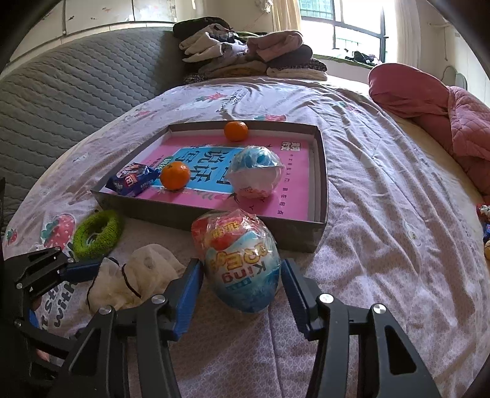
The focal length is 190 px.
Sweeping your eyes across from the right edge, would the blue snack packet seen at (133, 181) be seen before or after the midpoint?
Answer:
after
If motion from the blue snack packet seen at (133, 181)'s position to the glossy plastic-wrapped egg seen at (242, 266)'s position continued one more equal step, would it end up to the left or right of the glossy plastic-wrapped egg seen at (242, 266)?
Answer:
right
